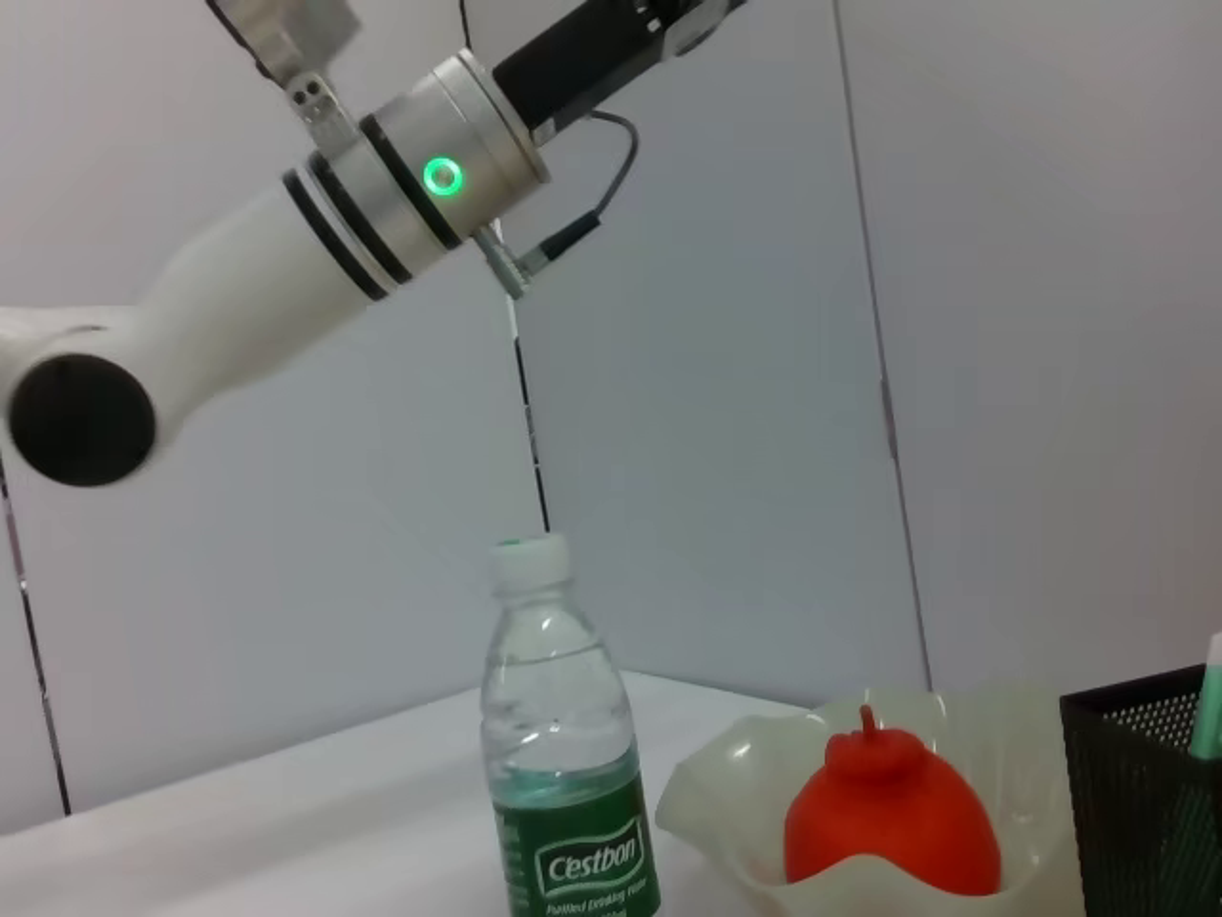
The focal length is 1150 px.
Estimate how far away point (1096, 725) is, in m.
0.347
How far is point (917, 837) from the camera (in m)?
0.449
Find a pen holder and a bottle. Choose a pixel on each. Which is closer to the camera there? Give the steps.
Pen holder: pixel (1148, 784), depth ≈ 33.1 cm
Bottle: pixel (562, 765), depth ≈ 42.8 cm
Depths: 33.1 < 42.8
Closer to the camera: pen holder
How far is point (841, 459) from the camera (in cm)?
71.4
